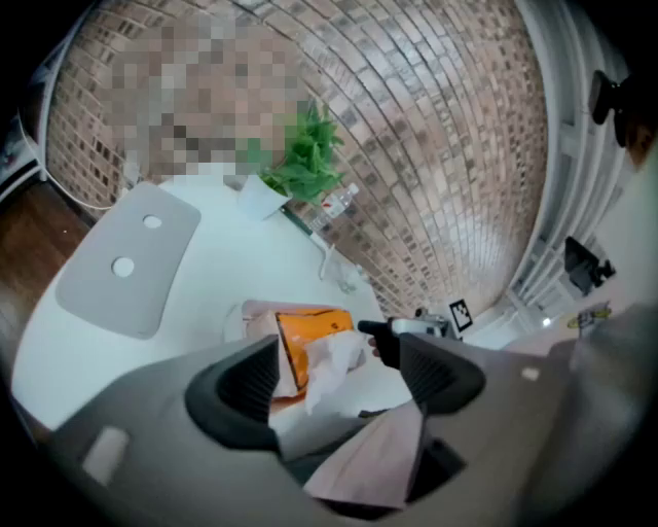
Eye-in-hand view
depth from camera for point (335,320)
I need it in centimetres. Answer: 20.2 cm
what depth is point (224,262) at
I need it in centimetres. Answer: 20.5 cm
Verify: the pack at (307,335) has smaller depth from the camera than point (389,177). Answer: Yes
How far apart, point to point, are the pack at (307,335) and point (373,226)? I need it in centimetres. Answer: 51.1 cm
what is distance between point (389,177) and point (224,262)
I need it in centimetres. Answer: 50.9 cm
